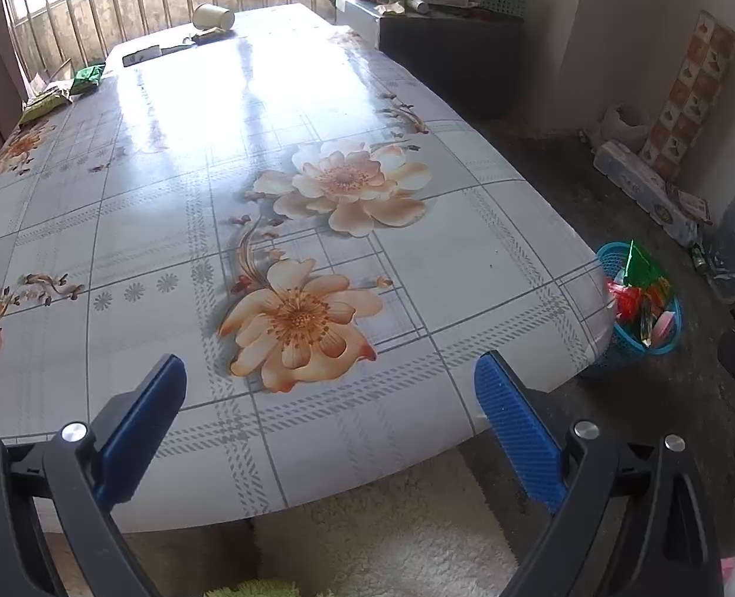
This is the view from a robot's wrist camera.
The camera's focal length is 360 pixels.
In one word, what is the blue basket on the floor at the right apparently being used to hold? Trash
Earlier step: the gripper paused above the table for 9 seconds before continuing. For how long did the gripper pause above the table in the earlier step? 9 seconds
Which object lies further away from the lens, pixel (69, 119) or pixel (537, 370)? Pixel (69, 119).
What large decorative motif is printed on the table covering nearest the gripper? Orange and cream flowers
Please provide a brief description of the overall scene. The photo shows a long table with a patterned covering in a room lit by bright light from the far end. A few items, including packets and a cup-like object, rest toward the far side of the table. A blue basket holding colourful wrappers stands on the dark floor to the right, and the gripper's two jaws are visible in the foreground.
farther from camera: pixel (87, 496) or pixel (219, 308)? Pixel (219, 308).
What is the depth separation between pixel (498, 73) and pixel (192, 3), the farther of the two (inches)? 13.7 inches.
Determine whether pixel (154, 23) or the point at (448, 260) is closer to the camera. The point at (448, 260).
